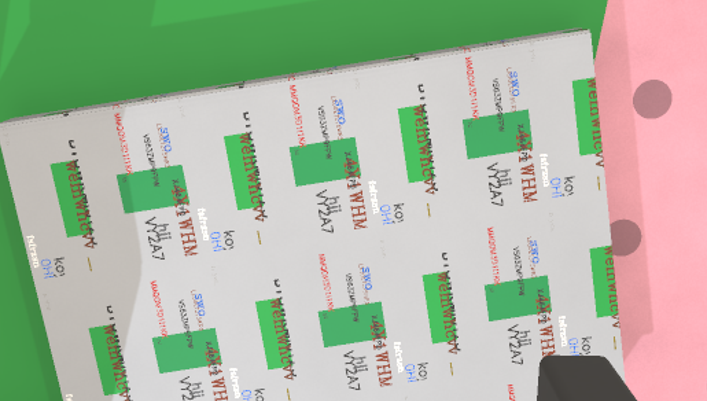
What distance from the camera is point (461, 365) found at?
32.7cm

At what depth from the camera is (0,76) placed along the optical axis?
31.6 cm

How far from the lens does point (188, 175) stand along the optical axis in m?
0.309

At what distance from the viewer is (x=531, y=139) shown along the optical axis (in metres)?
0.309

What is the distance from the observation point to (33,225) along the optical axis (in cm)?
31.2

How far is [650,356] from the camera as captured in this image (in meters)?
0.346

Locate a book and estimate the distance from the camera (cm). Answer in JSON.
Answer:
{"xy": [317, 256], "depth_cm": 31.6}

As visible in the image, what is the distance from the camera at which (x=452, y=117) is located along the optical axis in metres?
0.307

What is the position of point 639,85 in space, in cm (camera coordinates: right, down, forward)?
(10.2, -4.1, 32.3)

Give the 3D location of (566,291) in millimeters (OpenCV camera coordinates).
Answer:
(76, 32, 321)

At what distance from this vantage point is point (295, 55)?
317 millimetres
